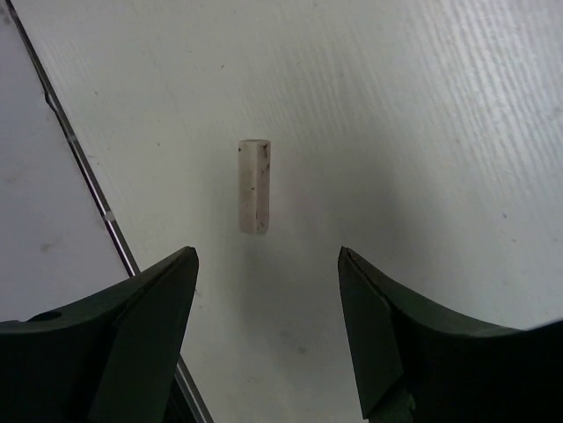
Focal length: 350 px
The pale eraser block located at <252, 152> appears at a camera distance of 191 mm.
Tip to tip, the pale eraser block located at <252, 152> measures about 54 mm.
